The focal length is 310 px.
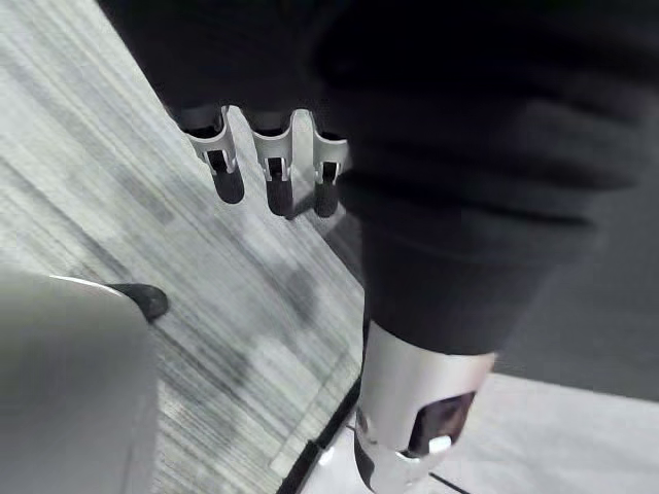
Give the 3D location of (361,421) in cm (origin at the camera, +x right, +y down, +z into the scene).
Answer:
(0.7, 4.5, 8.4)

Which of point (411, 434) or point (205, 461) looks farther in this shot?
point (205, 461)

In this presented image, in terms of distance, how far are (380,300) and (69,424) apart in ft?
0.456

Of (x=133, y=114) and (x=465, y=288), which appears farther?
(x=133, y=114)

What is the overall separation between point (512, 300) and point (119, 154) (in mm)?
644

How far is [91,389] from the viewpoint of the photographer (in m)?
0.137

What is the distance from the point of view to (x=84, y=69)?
512mm

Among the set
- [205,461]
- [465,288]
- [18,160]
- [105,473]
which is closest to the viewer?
[465,288]

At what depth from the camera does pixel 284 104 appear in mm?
78

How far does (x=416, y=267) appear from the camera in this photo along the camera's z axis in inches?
2.36

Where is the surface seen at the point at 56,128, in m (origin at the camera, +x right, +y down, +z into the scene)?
(-0.443, -0.199, 0.485)

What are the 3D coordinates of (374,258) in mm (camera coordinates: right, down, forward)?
(8, 1, 66)

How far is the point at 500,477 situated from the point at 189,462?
0.511 metres

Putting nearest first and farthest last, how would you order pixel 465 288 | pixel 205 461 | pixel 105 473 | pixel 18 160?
1. pixel 465 288
2. pixel 105 473
3. pixel 18 160
4. pixel 205 461

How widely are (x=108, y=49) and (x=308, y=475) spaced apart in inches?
35.59

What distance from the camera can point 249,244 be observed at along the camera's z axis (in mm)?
639

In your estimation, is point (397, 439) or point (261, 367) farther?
point (261, 367)

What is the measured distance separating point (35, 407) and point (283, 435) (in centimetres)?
62.8

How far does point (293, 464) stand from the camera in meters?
0.657

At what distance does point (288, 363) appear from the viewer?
2.183 feet

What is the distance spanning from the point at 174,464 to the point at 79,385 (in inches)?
21.15

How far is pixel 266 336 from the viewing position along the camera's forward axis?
64.4 cm

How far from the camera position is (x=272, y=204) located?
0.195 m
